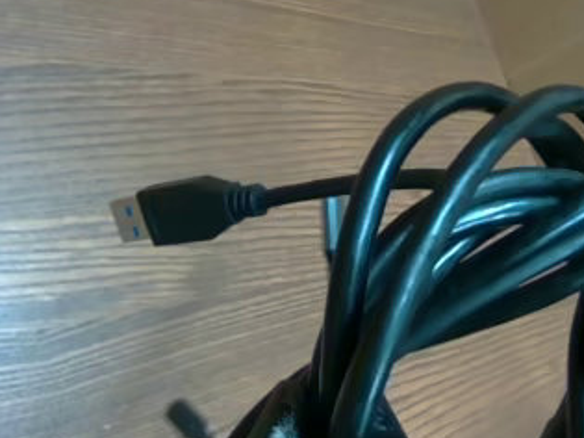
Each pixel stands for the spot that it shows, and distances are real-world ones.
The straight-line distance between point [466, 411] and point [114, 12] is 48cm.
Of the pair point [419, 381] and point [583, 251], the one farther out is point [419, 381].
The camera sees point [466, 411] at a depth of 58cm.
The camera is separated from point [484, 303] by 9cm.
The distance from the camera to point [360, 153] is 61cm.
Relative to the camera, point [114, 12] sits at a depth of 50cm.
distance from point [360, 153] to point [484, 303] is roughly 53cm
The z-distance from the camera to point [371, 424] is 8cm.
